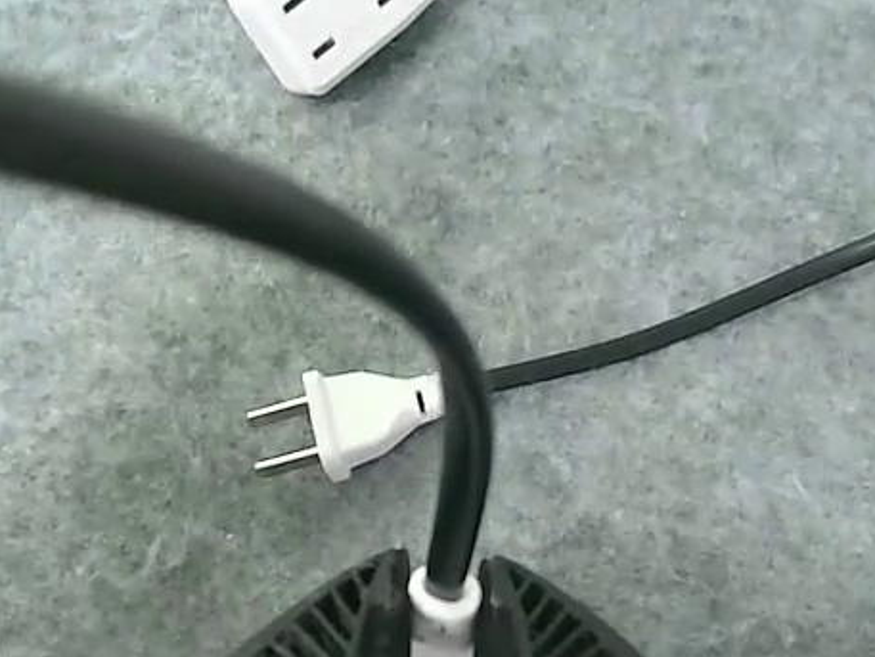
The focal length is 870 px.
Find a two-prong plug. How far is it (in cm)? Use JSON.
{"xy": [343, 420], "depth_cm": 20.6}
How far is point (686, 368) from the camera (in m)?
0.216
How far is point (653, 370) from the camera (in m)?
0.217
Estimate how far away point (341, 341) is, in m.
0.231
